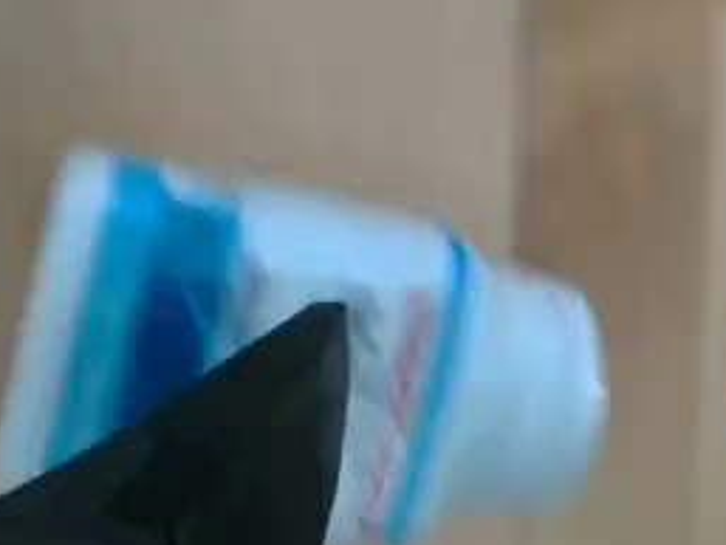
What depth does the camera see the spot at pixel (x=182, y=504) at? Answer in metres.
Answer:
0.069
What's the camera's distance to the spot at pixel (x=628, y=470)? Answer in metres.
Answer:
0.194
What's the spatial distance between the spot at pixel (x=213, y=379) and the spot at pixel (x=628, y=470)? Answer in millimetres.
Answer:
130
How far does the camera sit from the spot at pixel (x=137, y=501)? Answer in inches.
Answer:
2.7
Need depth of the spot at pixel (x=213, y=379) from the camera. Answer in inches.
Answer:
3.5
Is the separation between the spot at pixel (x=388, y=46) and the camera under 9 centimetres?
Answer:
no
